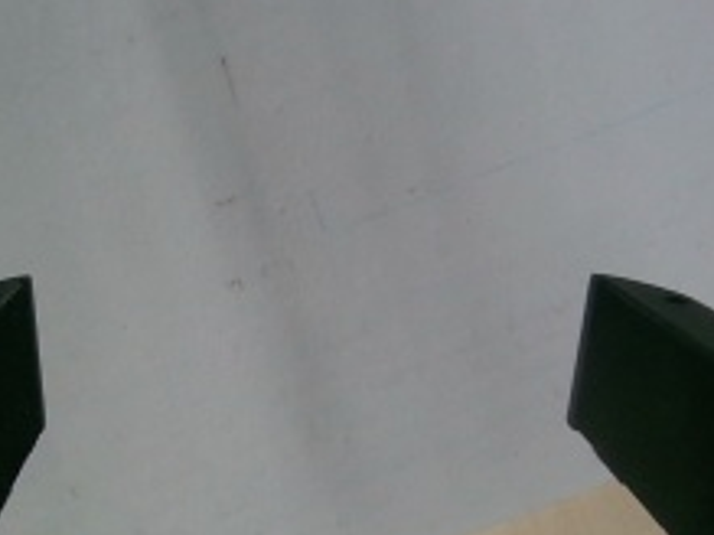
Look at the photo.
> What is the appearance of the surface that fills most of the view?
It is a flat, pale grey surface with faint lines and a few small dark marks.
> Of the two, the surface at 83,47 and the surface at 451,461, which is closest to the camera?
The surface at 83,47
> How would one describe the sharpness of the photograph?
Soft and somewhat blurry.
> Tell me the distance from the viewpoint to the surface at 575,86.
24.7 cm
> The sheet at 239,96 — depth?
22.3 cm
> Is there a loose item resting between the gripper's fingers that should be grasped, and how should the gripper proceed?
No loose item is visible between the fingers, so the gripper should not close until a target comes into view.
> What's the spatial distance between the surface at 679,216 and the sheet at 239,96?
15.5 cm
